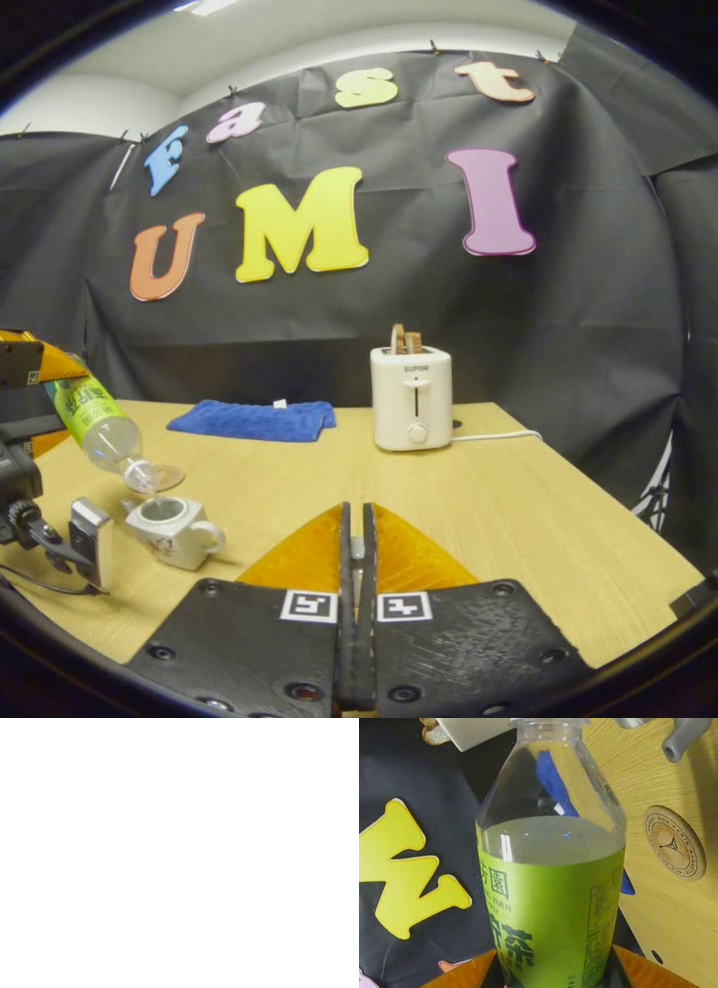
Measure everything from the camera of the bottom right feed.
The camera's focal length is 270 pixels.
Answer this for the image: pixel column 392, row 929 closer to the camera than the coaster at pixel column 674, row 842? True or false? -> False
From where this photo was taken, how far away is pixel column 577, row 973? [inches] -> 4.0 inches
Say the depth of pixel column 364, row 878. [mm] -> 568 millimeters
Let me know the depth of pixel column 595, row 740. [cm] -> 31.1 centimeters
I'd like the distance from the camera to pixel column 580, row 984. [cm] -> 10.7 centimeters
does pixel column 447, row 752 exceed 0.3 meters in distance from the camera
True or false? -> True
